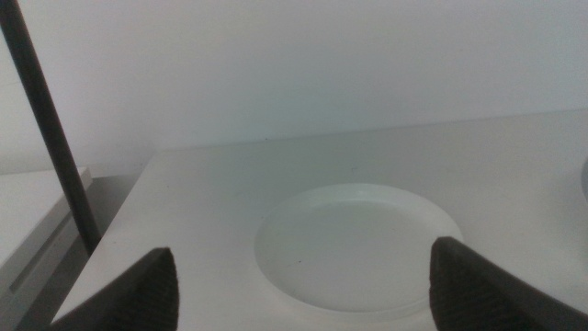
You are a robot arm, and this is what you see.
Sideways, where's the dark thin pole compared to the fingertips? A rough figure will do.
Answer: 9 inches left
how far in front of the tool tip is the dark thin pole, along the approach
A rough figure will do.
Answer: 11 inches
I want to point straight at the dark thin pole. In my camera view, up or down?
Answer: Up
